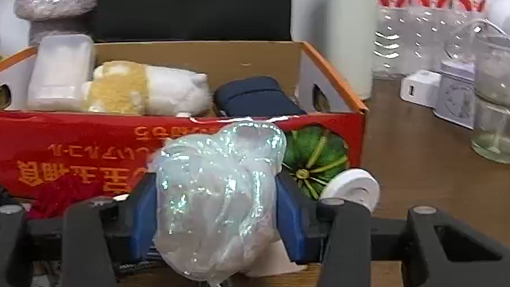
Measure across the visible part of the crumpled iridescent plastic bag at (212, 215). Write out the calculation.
Real size ≈ 5.4 cm
Edge pixels: (207, 284), (220, 128)
Size in pixels = √((220 − 207)² + (284 − 128)²) = 157 px
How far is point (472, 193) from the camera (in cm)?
27.8
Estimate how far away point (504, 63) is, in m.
0.307
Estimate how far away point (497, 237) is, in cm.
22.2
